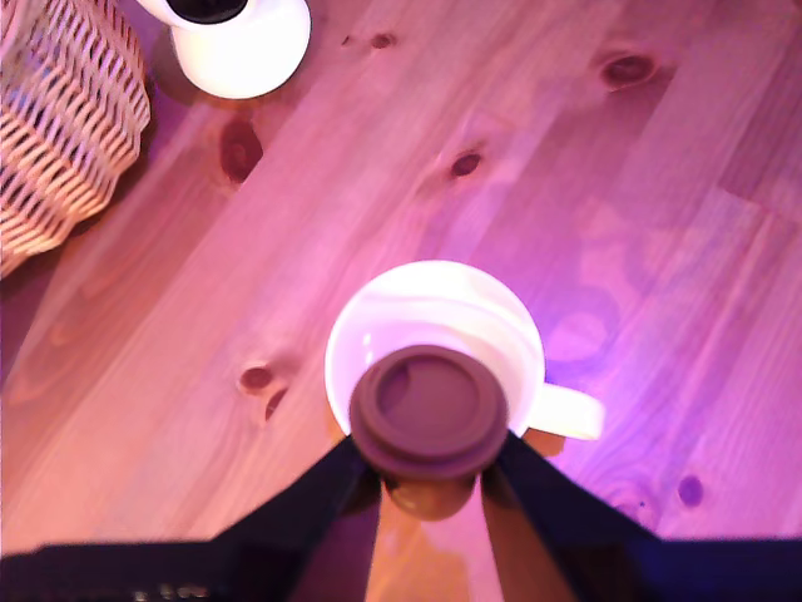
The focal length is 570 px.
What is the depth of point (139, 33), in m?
0.376
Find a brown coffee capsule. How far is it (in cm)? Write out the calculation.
Pixel: (430, 414)
Endpoints: (374, 467), (495, 380)
Span in pixels = √((495 − 374)² + (467 − 380)²) = 149 px
Real span ≈ 2.5 cm
Distance from the camera = focal length × real span / span in pixels = 570 × 2.5 / 149 = 9.6 cm
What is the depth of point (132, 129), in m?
0.321
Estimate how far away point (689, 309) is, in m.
0.282
